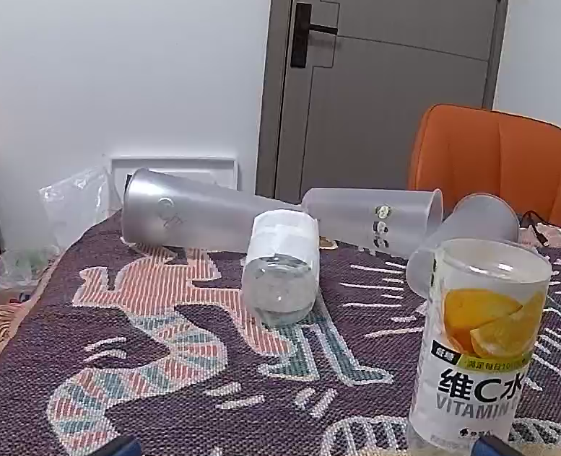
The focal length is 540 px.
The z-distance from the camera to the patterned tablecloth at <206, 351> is 14.8 inches.
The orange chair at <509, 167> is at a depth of 41.2 inches.
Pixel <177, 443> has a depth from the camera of 11.1 inches.
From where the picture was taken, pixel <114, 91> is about 69.4 inches away.
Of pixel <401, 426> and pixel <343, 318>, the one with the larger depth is pixel <343, 318>.
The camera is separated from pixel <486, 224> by 21.0 inches.
